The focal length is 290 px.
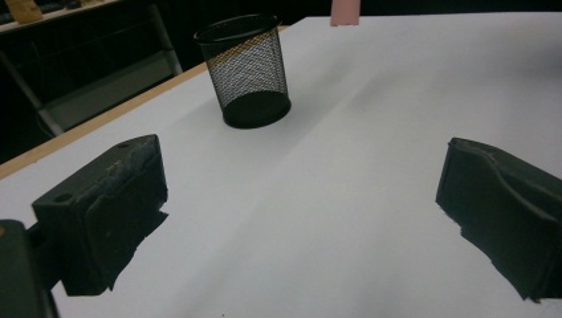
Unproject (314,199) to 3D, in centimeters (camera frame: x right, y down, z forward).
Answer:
(2.6, 3.1, 22.2)

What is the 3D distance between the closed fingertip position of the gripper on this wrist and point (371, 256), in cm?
9.8

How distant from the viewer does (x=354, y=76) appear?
0.388 meters

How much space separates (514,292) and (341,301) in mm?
88

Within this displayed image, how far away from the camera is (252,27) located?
0.325m

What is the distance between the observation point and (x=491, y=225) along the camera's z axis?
0.074m

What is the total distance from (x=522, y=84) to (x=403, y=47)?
182 mm

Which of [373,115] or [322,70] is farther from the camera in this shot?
[322,70]

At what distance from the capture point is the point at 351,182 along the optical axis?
23.0 centimetres

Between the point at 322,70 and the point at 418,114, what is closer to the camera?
the point at 418,114

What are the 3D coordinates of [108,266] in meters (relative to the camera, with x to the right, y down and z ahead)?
(-0.037, 0.023, 0.061)

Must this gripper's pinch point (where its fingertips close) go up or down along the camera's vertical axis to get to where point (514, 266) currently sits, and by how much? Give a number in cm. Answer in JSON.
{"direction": "down", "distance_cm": 2.4}

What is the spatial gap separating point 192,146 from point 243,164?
7.6cm

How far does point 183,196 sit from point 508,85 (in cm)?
35.3

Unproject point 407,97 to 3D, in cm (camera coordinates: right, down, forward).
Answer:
(14.2, -6.9, 32.2)

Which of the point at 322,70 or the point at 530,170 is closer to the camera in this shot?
the point at 530,170

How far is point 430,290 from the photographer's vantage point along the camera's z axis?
0.154 metres

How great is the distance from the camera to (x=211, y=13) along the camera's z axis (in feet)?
6.825

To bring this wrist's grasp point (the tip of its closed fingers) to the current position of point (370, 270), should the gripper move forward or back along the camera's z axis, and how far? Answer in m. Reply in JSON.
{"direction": "forward", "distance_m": 0.057}

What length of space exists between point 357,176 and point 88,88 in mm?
1739

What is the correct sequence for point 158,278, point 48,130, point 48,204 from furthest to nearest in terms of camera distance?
1. point 48,130
2. point 158,278
3. point 48,204

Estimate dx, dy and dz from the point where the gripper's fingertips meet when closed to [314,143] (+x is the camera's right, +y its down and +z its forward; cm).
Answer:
(2.3, -1.7, 16.9)

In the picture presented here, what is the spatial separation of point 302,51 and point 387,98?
0.232m

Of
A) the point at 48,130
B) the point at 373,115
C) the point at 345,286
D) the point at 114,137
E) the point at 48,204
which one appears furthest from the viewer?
the point at 48,130

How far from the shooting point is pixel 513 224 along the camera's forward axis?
0.067m

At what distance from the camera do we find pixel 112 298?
0.598ft

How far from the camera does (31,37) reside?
860 millimetres
